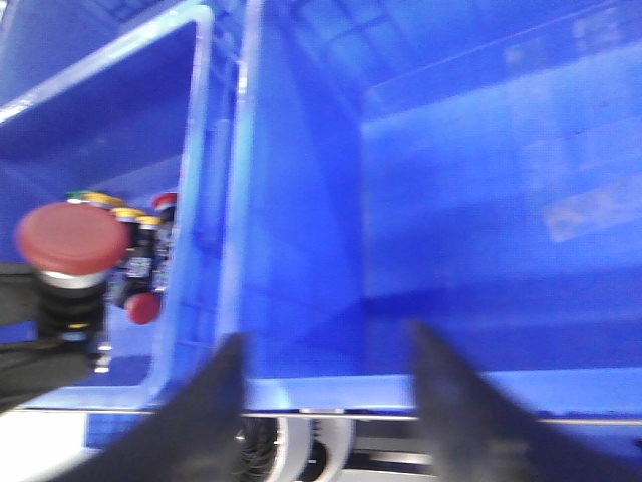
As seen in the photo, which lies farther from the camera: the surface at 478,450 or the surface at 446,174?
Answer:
The surface at 446,174
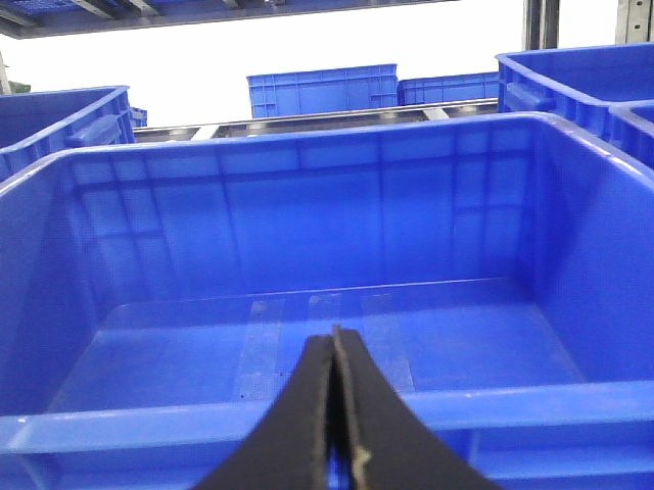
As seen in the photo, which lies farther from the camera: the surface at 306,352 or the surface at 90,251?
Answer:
The surface at 90,251
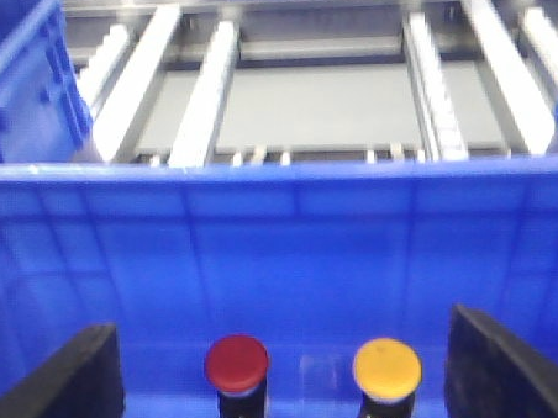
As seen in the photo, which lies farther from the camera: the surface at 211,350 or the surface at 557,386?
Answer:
The surface at 211,350
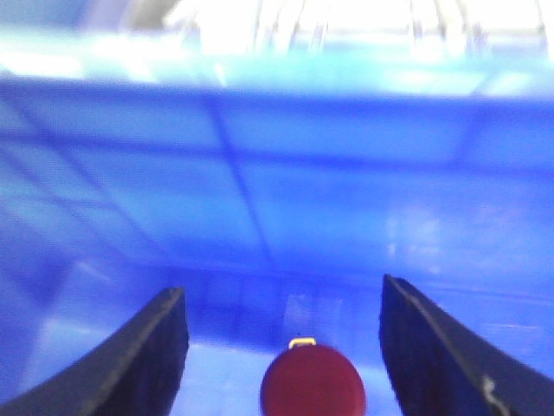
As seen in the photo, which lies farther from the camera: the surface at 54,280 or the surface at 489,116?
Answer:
The surface at 54,280
